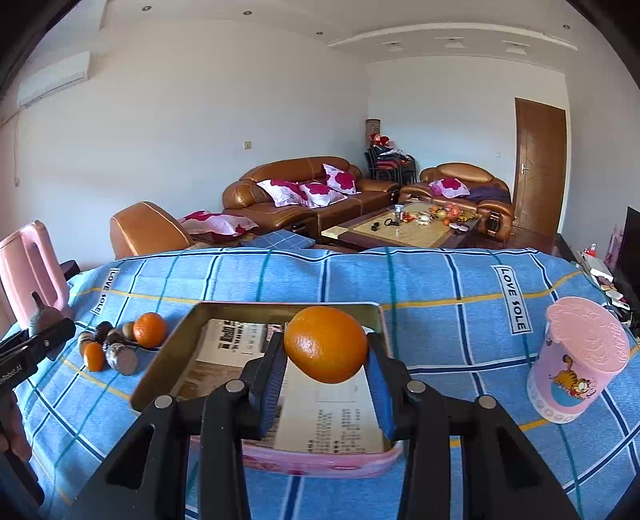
- What is the depth value of point 334,444, in centimetres? Digits only.
= 15.4
- What is the depth value of point 325,484, in centimetres? Digits only.
= 12.6
- What is the depth value of point 475,260, in centimetres? Digits only.
= 27.4
- What is the depth value of point 115,317, in centimetres? Digits only.
= 28.5
